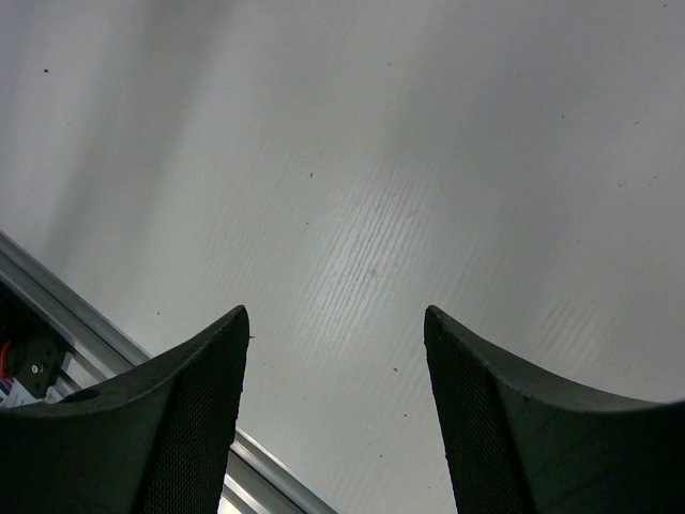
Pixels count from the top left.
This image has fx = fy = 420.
1. Is the spot at pixel (x=409, y=244) farther from the camera than the spot at pixel (x=250, y=208), or is it the other way around?
the spot at pixel (x=250, y=208)
2. Which is at a greater distance from the camera, the spot at pixel (x=143, y=429) or the spot at pixel (x=252, y=96)?
the spot at pixel (x=252, y=96)
3. Where along the depth axis is the spot at pixel (x=326, y=483), counting from the camera?
12.0 inches
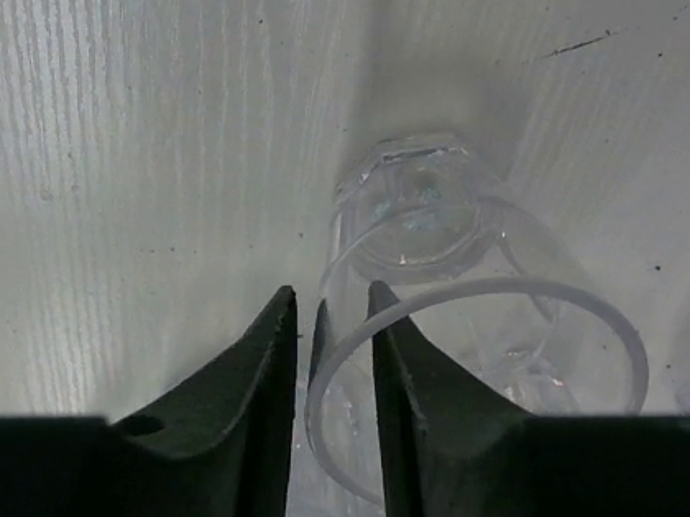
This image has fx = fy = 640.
4. Is the spot at pixel (x=648, y=76) farther from the camera than the spot at pixel (x=559, y=396), or is it the other way around?
the spot at pixel (x=559, y=396)
5. Where along the depth axis is the spot at pixel (x=500, y=324), counting from the camera?
8.0 inches
